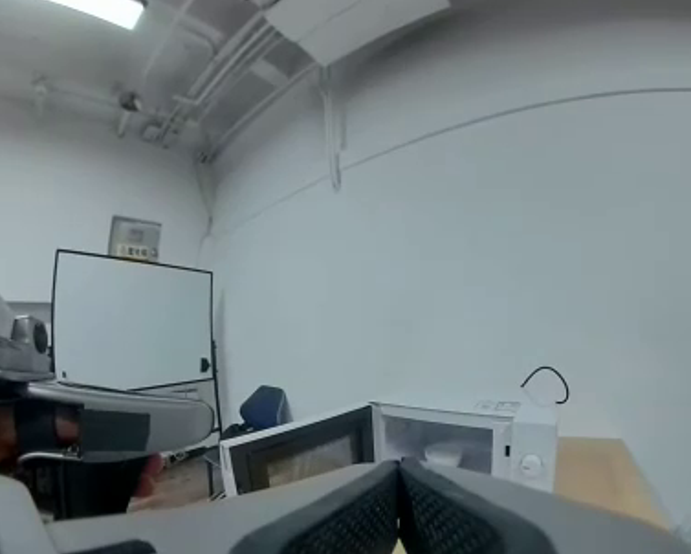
> What depth does the camera see the spot at pixel [369, 72] at (centimetres)?
About 158 cm
> What depth does the camera see the spot at pixel [532, 316] at (centimetres)?
About 83 cm
> What depth does the camera see the spot at pixel [277, 441] at (centimetres)?
About 44 cm
> What depth does the camera see the spot at pixel [250, 276] at (centimetres)?
About 202 cm
> What depth does the camera see the spot at pixel [255, 204] at (centimetres)?
About 211 cm
> What depth does the camera see the spot at pixel [646, 353] at (centimetres)?
About 55 cm
> How far is the spot at pixel [241, 263] from where the picture was taken (centimetres)?
About 213 cm
